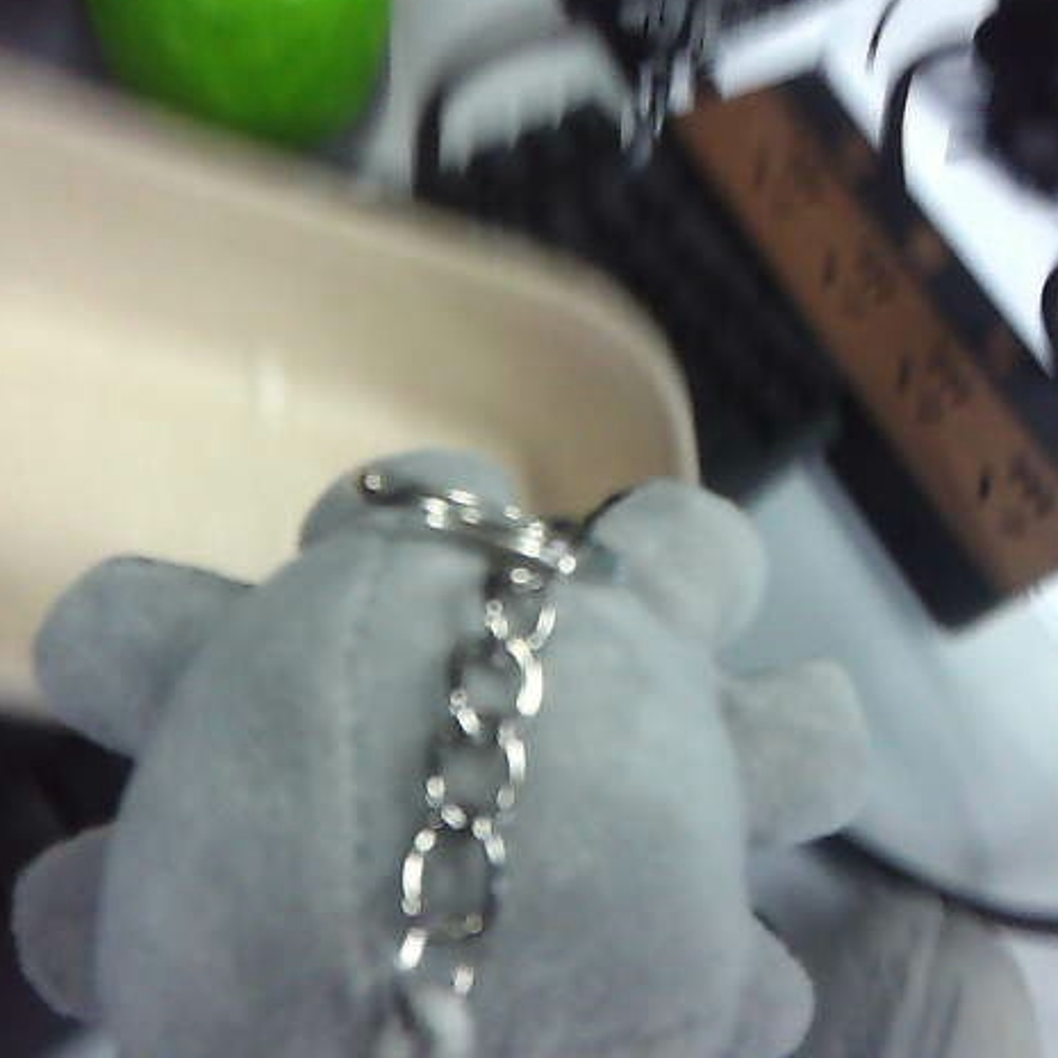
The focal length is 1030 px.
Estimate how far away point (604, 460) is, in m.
0.237
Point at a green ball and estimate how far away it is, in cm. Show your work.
Position in the image: (269, 51)
Edge pixels: (105, 54), (383, 54)
Span in pixels = 383 - 105 = 278 px
Physical span ≈ 7.2 cm
Distance = focal length * physical span / span in pixels = 1030 * 7.2 / 278 = 26.7 cm
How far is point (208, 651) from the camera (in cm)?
9.7
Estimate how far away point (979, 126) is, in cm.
44.1
